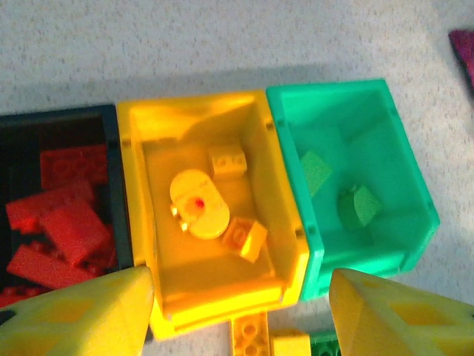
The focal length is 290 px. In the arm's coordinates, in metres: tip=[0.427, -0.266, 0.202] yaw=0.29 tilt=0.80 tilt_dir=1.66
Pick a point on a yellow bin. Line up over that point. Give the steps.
Yellow bin: at (206, 285)
Spot straight below the gripper: (200, 274)
Offset right in the picture ≈ 0.005 m
Offset up in the picture ≈ -0.010 m
Picture right, in the arm's axes = (cos(yaw), sin(yaw)) = (cos(0.29), sin(0.29)) = (0.958, 0.286)
Picture up, in the arm's axes = (-sin(yaw), cos(yaw)) = (-0.286, 0.958)
Move = offset right * picture right + offset up * picture up = 0.005 * (0.958, 0.286) + (-0.010) * (-0.286, 0.958) = (0.008, -0.008) m
Goal = tip + move = (0.427, -0.266) + (0.008, -0.008) = (0.435, -0.274) m
Length of the move = sqrt(0.008^2 + (-0.008)^2) = 0.011 m
Lined up before the move (within 0.02 m)? 0.011 < 0.02, so yes
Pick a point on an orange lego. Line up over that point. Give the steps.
Orange lego: at (246, 235)
Spot straight below the gripper: (200, 274)
Offset right in the picture ≈ 0.036 m
Offset up in the picture ≈ 0.033 m
Picture right, in the arm's axes = (cos(yaw), sin(yaw)) = (cos(0.29), sin(0.29)) = (0.958, 0.286)
Picture up, in the arm's axes = (-sin(yaw), cos(yaw)) = (-0.286, 0.958)
Move = offset right * picture right + offset up * picture up = 0.036 * (0.958, 0.286) + 0.033 * (-0.286, 0.958) = (0.025, 0.042) m
Goal = tip + move = (0.427, -0.266) + (0.025, 0.042) = (0.452, -0.224) m
Length of the move = sqrt(0.025^2 + 0.042^2) = 0.049 m
Lined up before the move (within 0.02 m)? 0.049 >= 0.02, so no
